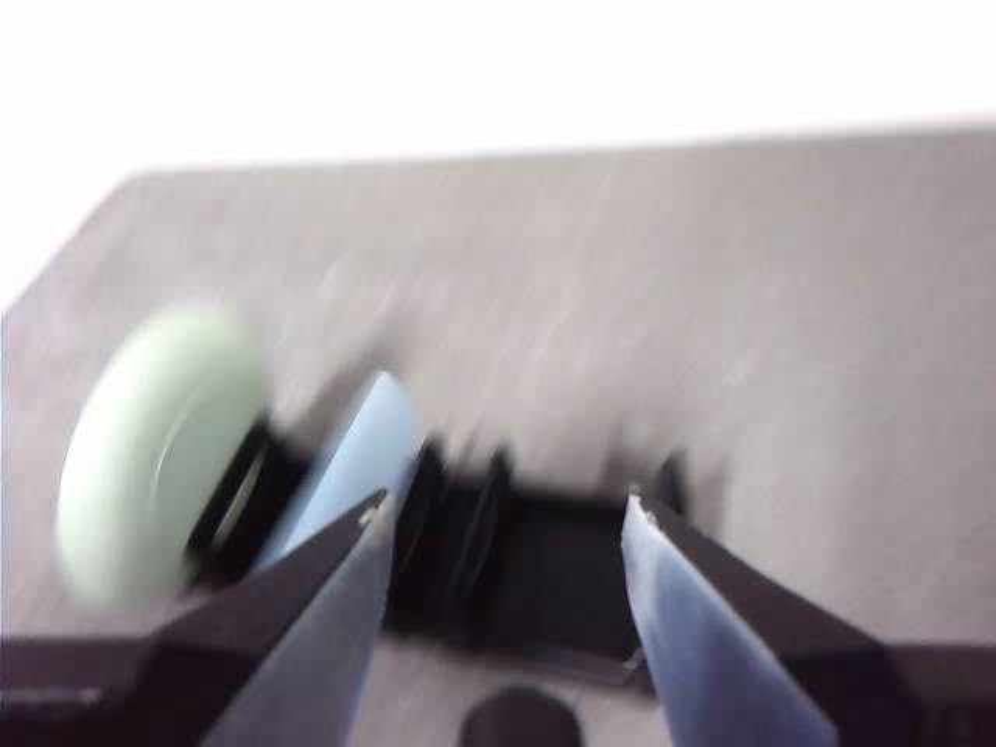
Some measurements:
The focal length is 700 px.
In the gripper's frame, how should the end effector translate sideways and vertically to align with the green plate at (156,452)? 0.203 m left, 0.118 m down.
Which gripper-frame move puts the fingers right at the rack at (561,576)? 0.033 m right, 0.215 m down, 0.259 m forward.
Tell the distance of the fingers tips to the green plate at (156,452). 0.341 m.
